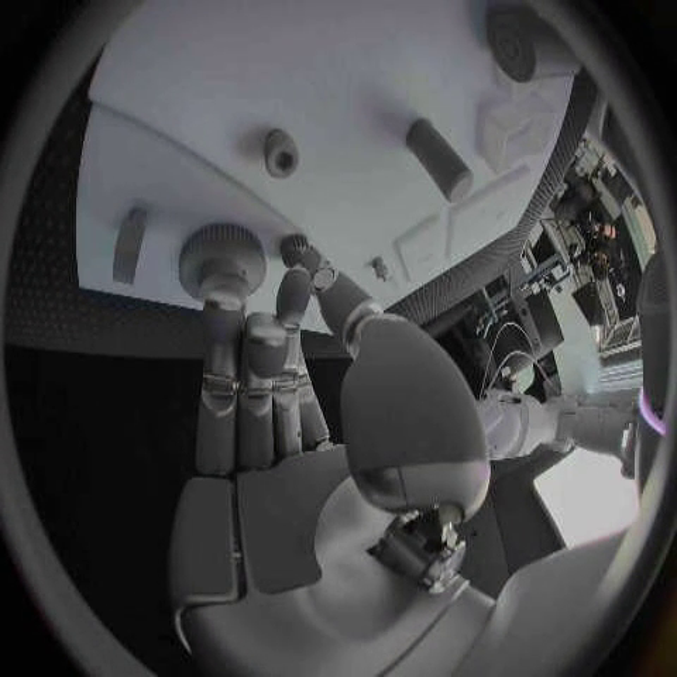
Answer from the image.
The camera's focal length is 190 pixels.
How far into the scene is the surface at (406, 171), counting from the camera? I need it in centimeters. 9.6cm
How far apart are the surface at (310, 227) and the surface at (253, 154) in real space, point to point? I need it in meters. 0.058m
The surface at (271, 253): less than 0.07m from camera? no
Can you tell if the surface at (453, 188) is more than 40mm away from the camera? yes
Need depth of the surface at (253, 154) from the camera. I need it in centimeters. 6.0cm
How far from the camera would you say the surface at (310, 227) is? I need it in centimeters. 11.5cm
